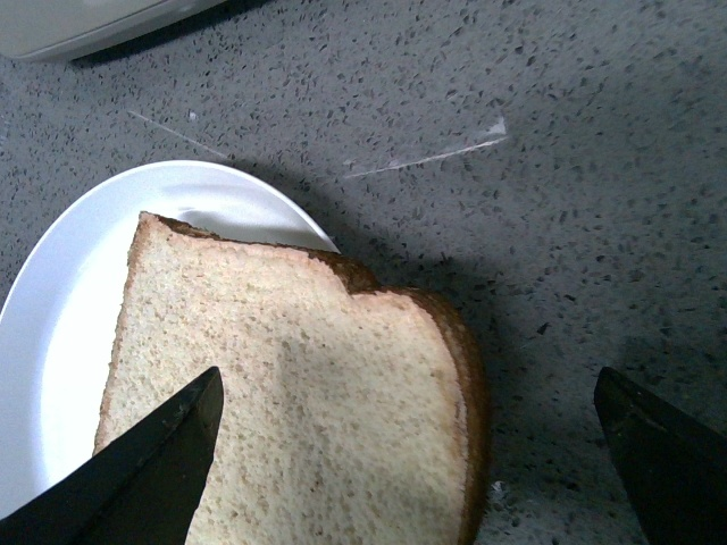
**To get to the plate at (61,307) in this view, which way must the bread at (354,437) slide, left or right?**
left

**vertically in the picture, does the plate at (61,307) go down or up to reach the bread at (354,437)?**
down

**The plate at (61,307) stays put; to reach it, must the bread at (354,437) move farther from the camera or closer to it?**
farther

